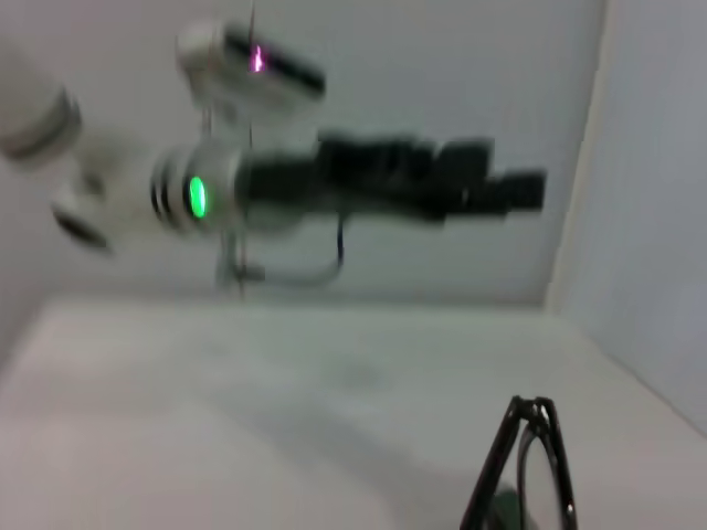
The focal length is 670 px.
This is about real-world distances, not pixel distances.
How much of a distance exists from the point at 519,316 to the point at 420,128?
0.810 ft

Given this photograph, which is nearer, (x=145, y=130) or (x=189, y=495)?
(x=189, y=495)

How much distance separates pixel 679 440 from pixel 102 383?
480mm

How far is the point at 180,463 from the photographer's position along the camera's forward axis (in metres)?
0.444

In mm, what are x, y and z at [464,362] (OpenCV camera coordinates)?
(100, 92, 645)

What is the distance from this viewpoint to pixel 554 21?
691mm

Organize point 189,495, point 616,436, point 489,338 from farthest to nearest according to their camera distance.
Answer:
1. point 489,338
2. point 616,436
3. point 189,495

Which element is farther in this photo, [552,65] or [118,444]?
[552,65]

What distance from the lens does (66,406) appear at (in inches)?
19.93

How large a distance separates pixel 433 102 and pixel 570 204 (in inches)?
8.10

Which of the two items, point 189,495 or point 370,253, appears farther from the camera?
point 370,253

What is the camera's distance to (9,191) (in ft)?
2.190

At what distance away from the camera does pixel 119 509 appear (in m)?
0.403

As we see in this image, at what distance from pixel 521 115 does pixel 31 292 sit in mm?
555

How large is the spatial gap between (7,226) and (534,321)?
1.870 feet

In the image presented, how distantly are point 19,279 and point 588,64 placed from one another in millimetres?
639

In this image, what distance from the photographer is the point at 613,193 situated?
27.61 inches

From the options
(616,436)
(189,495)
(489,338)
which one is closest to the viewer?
(189,495)

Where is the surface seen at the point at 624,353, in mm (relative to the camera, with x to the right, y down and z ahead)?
(265, 88, 678)

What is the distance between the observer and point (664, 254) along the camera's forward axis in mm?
623

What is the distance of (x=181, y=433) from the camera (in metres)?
0.476

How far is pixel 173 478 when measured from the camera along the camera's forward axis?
0.429 metres

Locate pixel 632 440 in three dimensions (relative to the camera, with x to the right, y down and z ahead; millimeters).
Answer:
(225, 144, 560)
